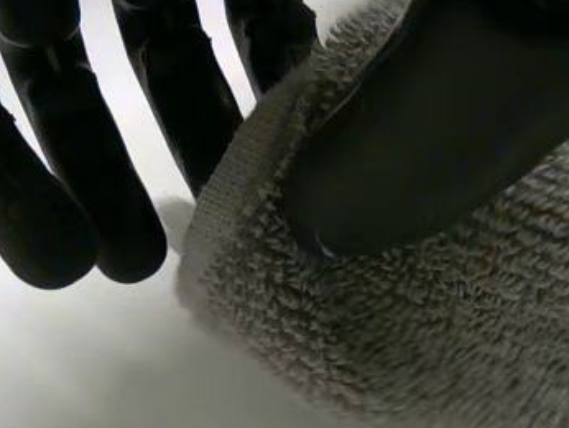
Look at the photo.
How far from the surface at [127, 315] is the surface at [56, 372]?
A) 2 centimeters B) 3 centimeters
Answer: B
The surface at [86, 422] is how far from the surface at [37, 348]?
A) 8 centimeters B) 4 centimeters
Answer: B
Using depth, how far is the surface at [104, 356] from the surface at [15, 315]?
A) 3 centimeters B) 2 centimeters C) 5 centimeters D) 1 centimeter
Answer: C
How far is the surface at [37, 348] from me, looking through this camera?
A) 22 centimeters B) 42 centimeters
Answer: A
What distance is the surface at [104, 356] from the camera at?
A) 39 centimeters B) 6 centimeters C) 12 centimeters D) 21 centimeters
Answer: D
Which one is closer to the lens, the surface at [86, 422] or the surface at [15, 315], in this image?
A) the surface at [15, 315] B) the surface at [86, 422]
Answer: B
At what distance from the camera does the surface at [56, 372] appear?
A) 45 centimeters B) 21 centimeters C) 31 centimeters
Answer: B
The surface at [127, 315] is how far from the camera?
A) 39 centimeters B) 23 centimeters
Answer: B
